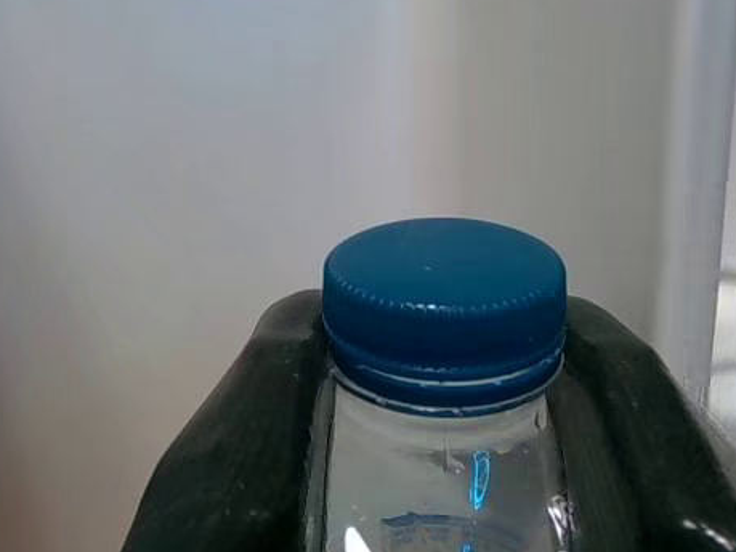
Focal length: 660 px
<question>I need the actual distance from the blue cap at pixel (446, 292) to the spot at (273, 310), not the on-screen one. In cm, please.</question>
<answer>2.6 centimetres</answer>
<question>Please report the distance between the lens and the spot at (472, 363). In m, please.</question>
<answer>0.069 metres</answer>
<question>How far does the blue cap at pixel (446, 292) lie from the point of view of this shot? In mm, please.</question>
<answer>70 millimetres</answer>
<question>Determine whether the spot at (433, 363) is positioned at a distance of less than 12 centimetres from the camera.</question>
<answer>yes</answer>
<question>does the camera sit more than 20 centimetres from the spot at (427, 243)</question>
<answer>no</answer>
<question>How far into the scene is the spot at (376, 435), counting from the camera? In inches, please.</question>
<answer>3.0 inches</answer>
